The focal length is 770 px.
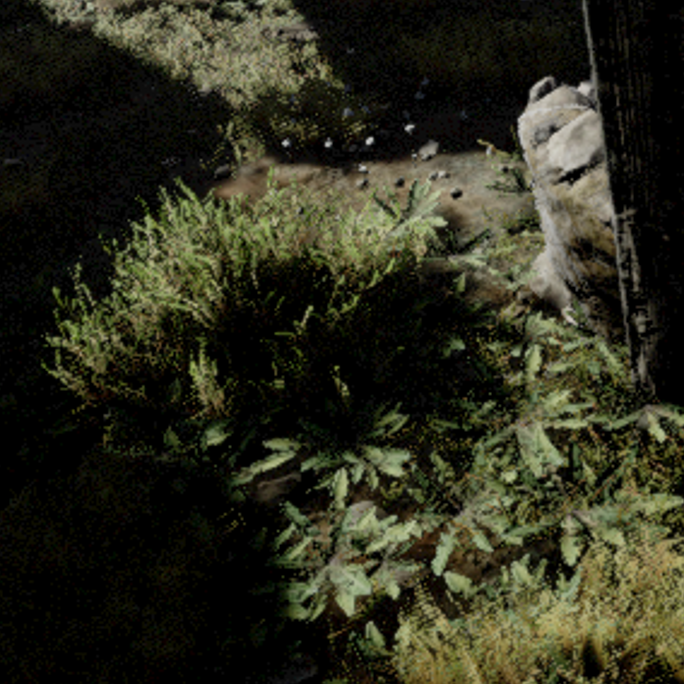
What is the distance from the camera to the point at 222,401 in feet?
7.87

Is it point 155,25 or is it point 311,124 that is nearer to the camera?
point 311,124

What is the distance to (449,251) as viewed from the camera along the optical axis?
2967 millimetres

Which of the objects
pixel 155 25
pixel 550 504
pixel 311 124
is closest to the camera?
pixel 550 504

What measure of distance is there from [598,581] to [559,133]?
4.05 feet

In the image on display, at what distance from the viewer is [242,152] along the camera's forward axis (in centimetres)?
394

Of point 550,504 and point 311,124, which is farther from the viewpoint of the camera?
point 311,124

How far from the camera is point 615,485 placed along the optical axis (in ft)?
6.66

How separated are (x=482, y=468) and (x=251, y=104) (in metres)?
2.60

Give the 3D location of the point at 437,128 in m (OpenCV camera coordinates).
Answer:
(0.49, -1.12, 3.90)

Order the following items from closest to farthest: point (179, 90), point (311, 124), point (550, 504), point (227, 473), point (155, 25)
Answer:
1. point (550, 504)
2. point (227, 473)
3. point (311, 124)
4. point (179, 90)
5. point (155, 25)

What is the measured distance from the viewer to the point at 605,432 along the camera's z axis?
2.17m

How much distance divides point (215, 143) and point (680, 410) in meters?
2.81

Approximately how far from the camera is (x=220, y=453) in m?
2.40

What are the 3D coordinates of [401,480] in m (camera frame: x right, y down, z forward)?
(0.17, 0.36, 2.19)

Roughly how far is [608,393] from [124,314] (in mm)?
1641

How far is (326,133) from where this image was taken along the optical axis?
12.7 feet

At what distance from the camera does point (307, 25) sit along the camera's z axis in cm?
542

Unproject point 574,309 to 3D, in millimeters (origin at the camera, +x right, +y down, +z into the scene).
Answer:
(793, -112, 2555)

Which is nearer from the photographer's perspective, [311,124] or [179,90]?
[311,124]

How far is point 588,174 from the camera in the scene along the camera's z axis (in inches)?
80.1

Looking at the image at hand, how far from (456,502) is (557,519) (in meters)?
0.27

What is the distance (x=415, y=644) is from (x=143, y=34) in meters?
4.59
